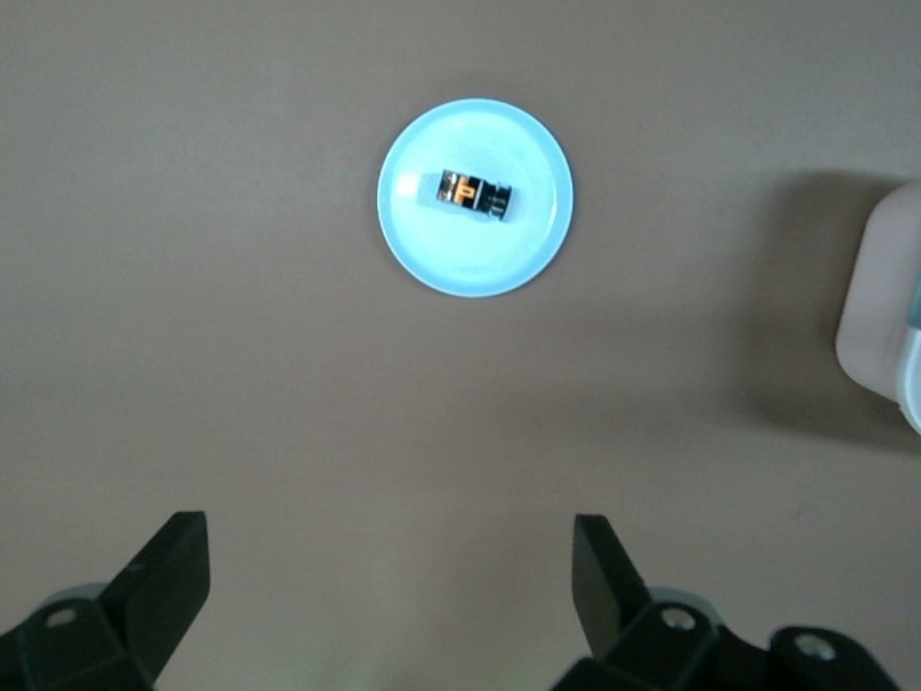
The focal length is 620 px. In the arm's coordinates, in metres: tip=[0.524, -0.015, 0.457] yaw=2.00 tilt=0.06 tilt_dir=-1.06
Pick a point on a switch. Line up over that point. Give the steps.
Switch: at (474, 192)
Spot straight below the gripper: (448, 332)
Offset right in the picture ≈ 0.027 m
Offset up in the picture ≈ 0.134 m
Picture right, in the arm's axes = (cos(yaw), sin(yaw)) = (cos(2.00), sin(2.00)) = (-0.416, 0.909)
Picture up, in the arm's axes = (-sin(yaw), cos(yaw)) = (-0.909, -0.416)
Move = offset right · picture right + offset up · picture up = 0.027 · (-0.416, 0.909) + 0.134 · (-0.909, -0.416) = (-0.133, -0.031) m
Goal = tip + move = (0.524, -0.015) + (-0.133, -0.031) = (0.391, -0.046) m
Distance to move = √((-0.133)² + (-0.031)²) = 0.137 m
Lined up before the move (within 0.02 m)? 0.137 ≥ 0.02, so no
